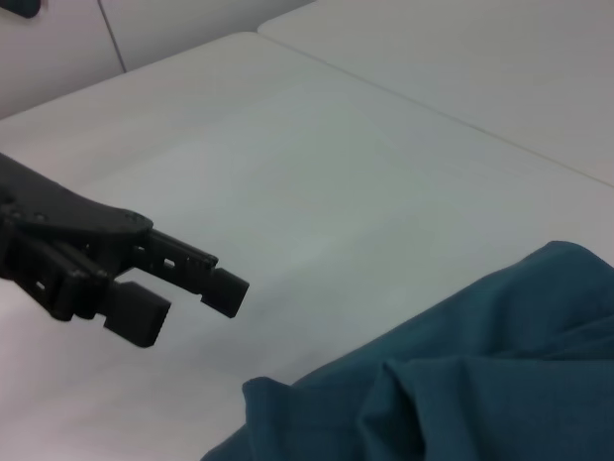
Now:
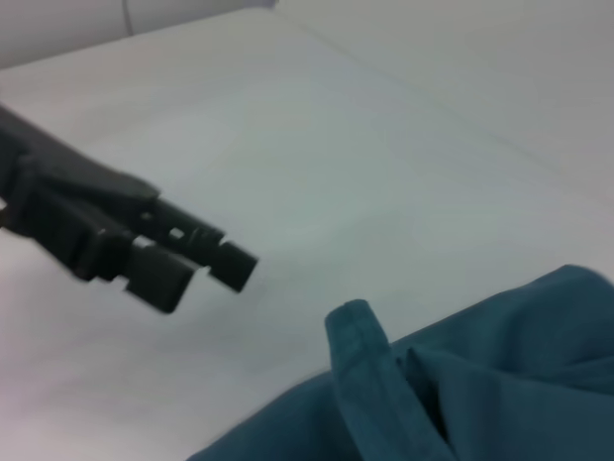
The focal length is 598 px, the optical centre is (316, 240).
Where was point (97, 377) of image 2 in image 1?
[109, 403]
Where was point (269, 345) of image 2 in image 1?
[271, 359]
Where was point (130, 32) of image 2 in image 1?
[123, 69]
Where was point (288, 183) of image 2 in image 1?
[281, 202]
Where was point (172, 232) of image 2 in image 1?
[165, 263]
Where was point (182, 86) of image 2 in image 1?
[176, 117]
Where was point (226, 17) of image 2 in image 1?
[214, 46]
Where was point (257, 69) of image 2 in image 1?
[247, 94]
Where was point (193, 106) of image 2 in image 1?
[187, 136]
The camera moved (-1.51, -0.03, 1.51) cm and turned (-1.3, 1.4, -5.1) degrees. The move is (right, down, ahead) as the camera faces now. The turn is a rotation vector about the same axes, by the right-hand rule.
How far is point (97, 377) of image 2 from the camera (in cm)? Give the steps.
Same point in image 1: (109, 403)
Lens distortion: small
Corrected for the turn = (109, 403) rotated by (1.3, -1.4, 5.1) degrees = (81, 370)
Shift in x = 81 - 97 = -16 px
Pixels from centre = 81 - 316 = -235 px
Depth = (focal length * move right - pixels from centre * move ahead) / shift = (598 * (-1.51) - (-235) * 1.51) / (-16) = (-902.98 - (-354.85)) / (-16) = -548.13 / (-16) = 34.3 cm
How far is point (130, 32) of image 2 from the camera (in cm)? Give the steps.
Same point in image 1: (123, 69)
Lens distortion: small
Corrected for the turn = (123, 69) rotated by (1.3, -1.4, 5.1) degrees = (122, 35)
Shift in x = 122 - 130 = -8 px, too small to triangulate
Estimated depth ~ 75.2 cm
